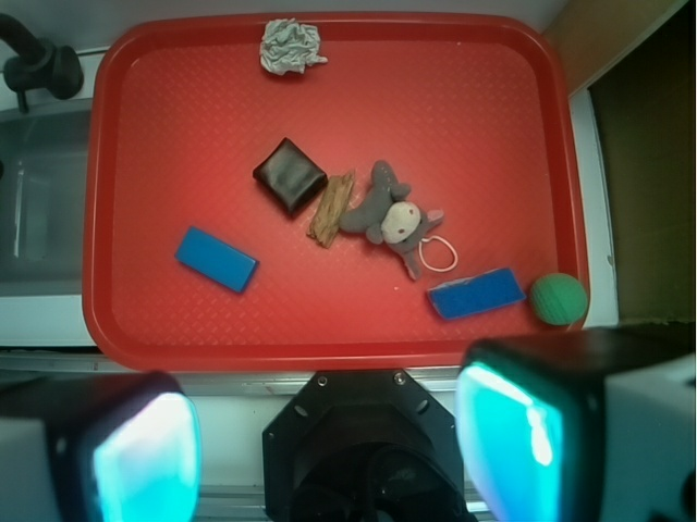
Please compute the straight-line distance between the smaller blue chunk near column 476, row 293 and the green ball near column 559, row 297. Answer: 59 mm
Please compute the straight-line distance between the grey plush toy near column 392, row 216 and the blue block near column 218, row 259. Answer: 138 mm
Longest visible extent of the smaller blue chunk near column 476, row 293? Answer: 68 mm
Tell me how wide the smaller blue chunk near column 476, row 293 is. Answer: 28 mm
